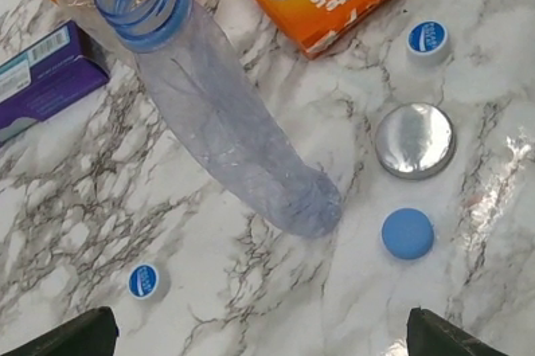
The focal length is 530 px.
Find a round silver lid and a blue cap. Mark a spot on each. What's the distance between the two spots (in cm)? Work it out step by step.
Round silver lid: at (416, 144), depth ≈ 35.3 cm
Blue cap: at (406, 229), depth ≈ 34.0 cm
Difference across the image ≈ 5.8 cm
Depth difference = 35.3 - 34.0 = 1.3 cm
Total distance = sqrt(difference across the image^2 + depth difference^2) = sqrt(5.8^2 + 1.3^2) = 5.9 cm
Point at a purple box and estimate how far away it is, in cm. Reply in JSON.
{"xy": [63, 67], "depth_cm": 46.0}
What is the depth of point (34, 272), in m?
0.462
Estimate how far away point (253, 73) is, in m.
0.429
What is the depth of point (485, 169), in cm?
34.1
